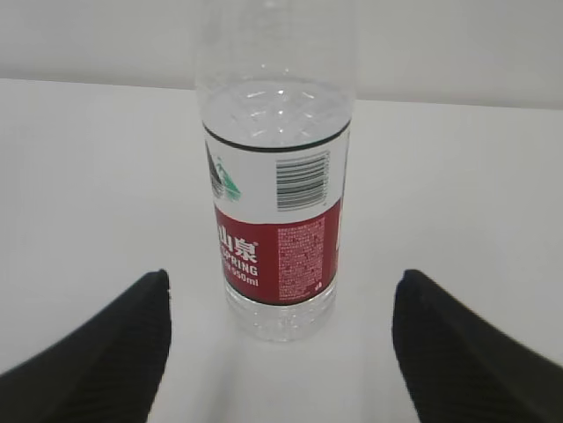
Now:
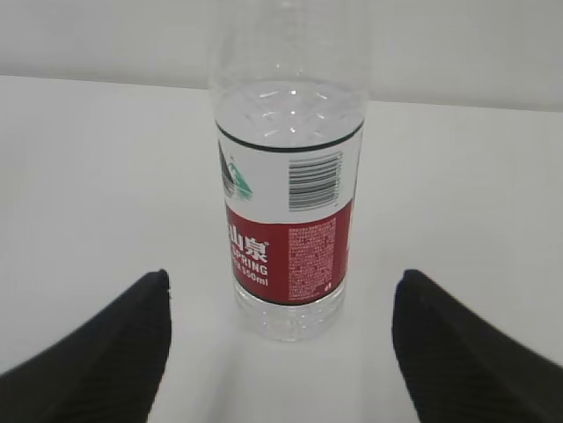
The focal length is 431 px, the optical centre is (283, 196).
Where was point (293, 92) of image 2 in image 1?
[280, 91]
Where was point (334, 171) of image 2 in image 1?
[322, 170]
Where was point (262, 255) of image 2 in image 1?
[252, 255]
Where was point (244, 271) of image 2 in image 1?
[235, 272]
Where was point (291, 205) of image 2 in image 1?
[279, 205]
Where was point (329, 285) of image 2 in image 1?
[319, 284]
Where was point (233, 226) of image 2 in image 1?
[222, 227]
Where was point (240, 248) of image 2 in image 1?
[230, 249]
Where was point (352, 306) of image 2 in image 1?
[343, 305]
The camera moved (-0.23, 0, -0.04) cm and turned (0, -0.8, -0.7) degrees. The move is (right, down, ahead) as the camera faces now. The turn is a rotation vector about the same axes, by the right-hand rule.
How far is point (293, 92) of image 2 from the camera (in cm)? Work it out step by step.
Same point in image 1: (280, 91)
Lens distortion: small
Corrected for the turn = (280, 91) rotated by (0, 0.8, 0.7) degrees = (287, 91)
Disparity in x = 287 − 293 = -6 px, too small to triangulate
Depth ≈ 14.8 cm
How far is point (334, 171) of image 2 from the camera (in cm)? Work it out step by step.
Same point in image 1: (322, 170)
Lens distortion: small
Corrected for the turn = (322, 170) rotated by (0, 0.8, 0.7) degrees = (328, 170)
Disparity in x = 328 − 334 = -6 px, too small to triangulate
Depth ≈ 16.4 cm
